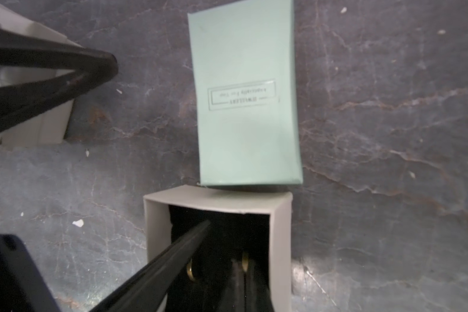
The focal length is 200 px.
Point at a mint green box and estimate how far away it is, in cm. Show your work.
Pixel: (242, 39)
Opposite edges: (195, 90), (295, 85)
Apparent size = √((295 − 195)² + (90 − 85)²) = 100 px
Physical size ≈ 4.7 cm
Depth = focal length × physical size ÷ apparent size = 200 × 4.7 ÷ 100 = 9.4 cm
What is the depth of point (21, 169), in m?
0.173
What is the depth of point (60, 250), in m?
0.168
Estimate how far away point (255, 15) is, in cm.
8.9
